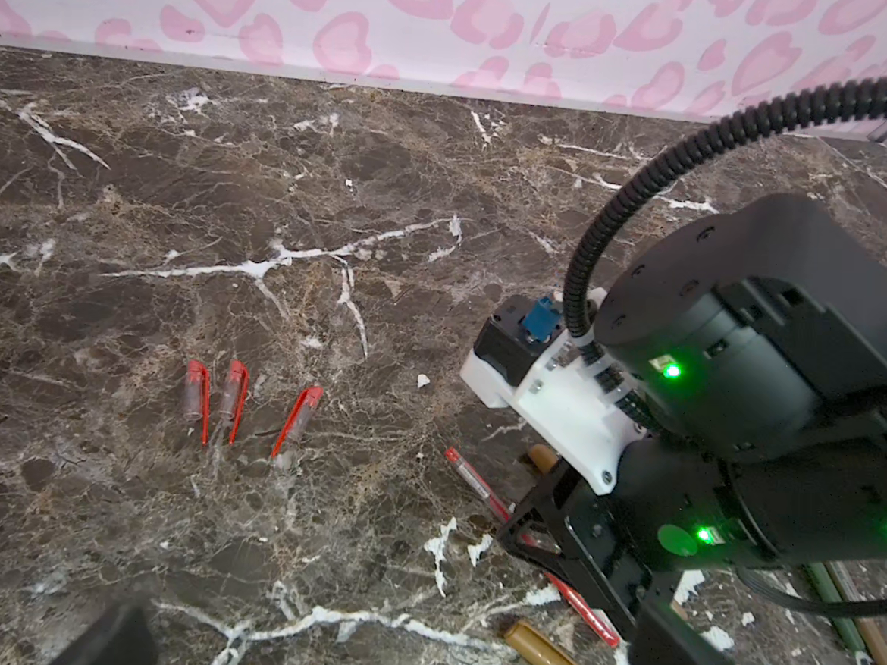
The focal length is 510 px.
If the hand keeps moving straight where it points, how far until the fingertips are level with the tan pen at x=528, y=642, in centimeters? 13.0 centimeters
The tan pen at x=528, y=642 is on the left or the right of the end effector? Right
